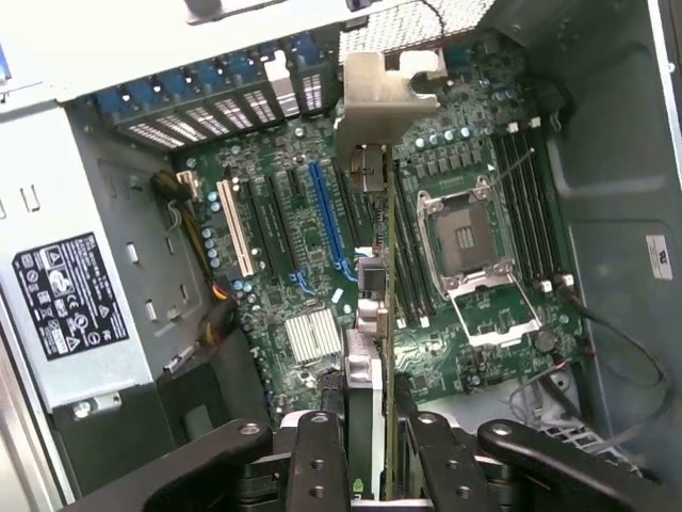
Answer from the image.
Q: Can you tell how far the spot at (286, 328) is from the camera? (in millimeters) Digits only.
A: 382
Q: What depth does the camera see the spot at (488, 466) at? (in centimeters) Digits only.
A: 9.6
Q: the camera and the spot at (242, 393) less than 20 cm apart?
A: Nope
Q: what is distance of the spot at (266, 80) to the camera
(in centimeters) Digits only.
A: 26.7
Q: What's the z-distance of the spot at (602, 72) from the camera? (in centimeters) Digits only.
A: 28.5
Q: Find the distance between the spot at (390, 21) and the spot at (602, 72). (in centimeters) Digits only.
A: 15.0
